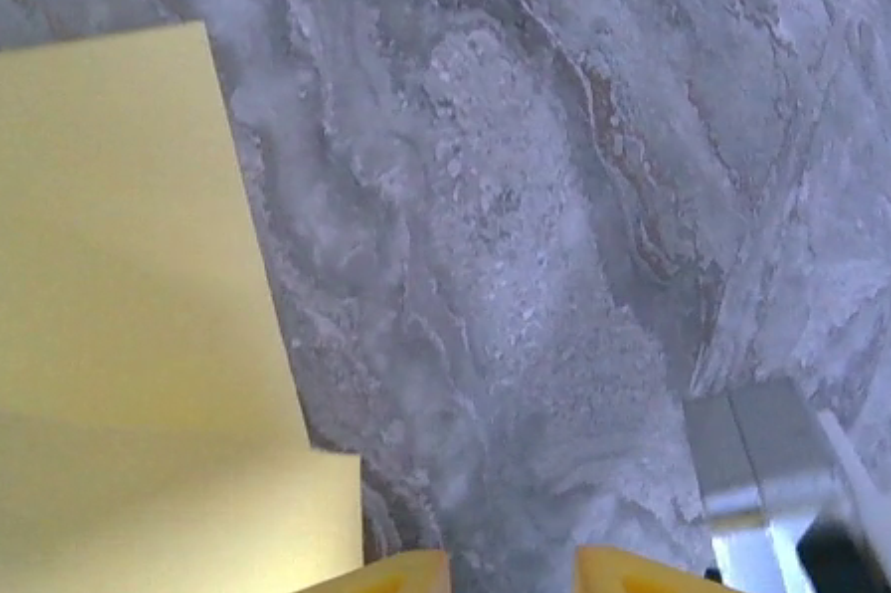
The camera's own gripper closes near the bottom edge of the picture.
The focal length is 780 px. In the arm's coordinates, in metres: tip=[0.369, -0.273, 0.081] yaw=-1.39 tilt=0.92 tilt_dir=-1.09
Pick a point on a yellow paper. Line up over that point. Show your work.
Yellow paper: pixel (86, 474)
Where the gripper would land: (211, 453)
Error right in the picture: about -0.021 m
Error up in the picture: about 0.004 m
Picture right, in the arm's axes = (cos(yaw), sin(yaw)) = (cos(-1.39), sin(-1.39)) = (0.180, -0.984)
Picture up, in the arm's axes = (-sin(yaw), cos(yaw)) = (0.984, 0.180)
Move = error right * picture right + error up * picture up = -0.021 * (0.180, -0.984) + 0.004 * (0.984, 0.180) = (0.000, 0.021) m
Target = tip + move = (0.369, -0.273) + (0.000, 0.021) = (0.369, -0.252) m
Distance to move = sqrt(0.000^2 + 0.021^2) = 0.021 m
Lined up before the move (within 0.02 m)? 0.021 >= 0.02, so no
